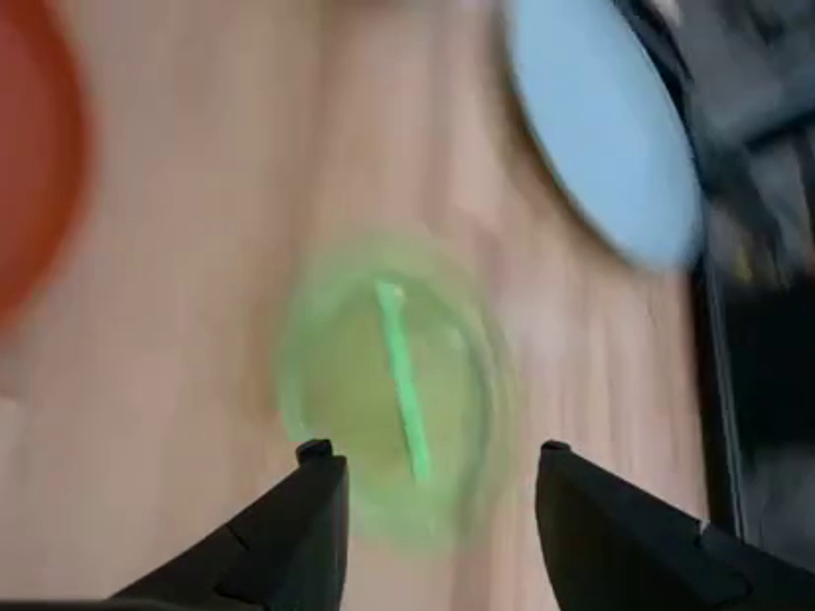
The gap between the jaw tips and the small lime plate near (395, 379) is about 8in.
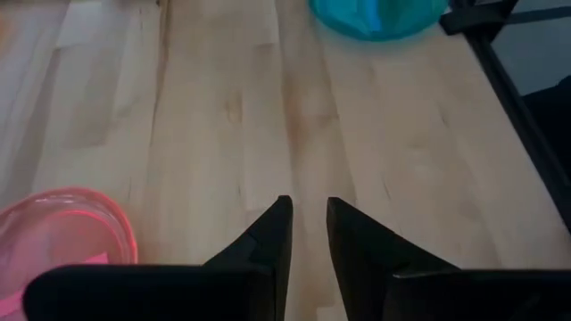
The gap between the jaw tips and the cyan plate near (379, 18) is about 12in.
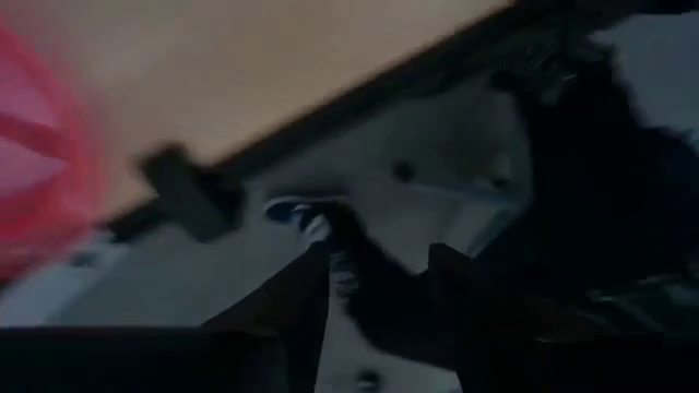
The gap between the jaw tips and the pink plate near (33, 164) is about 8in.
